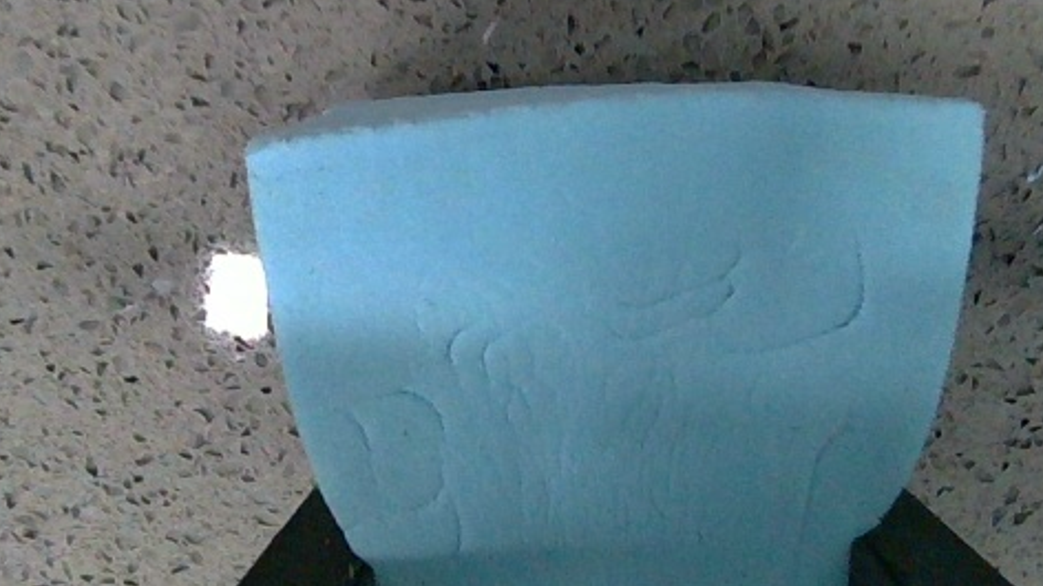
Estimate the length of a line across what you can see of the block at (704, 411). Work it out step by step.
Physical size ≈ 5.4 cm
Endpoints: (295, 411), (935, 411)
Size in the image = 935 - 295 = 640 px
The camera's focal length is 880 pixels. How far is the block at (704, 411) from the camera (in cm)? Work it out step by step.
Depth = focal length * physical size / size in the image = 880 * 5.4 / 640 = 7.4 cm
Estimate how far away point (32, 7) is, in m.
0.13
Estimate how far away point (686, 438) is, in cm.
7.2
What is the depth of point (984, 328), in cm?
13.4
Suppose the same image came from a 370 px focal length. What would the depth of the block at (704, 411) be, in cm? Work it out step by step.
Depth = focal length * physical size / size in the image = 370 * 5.4 / 640 = 3.1 cm
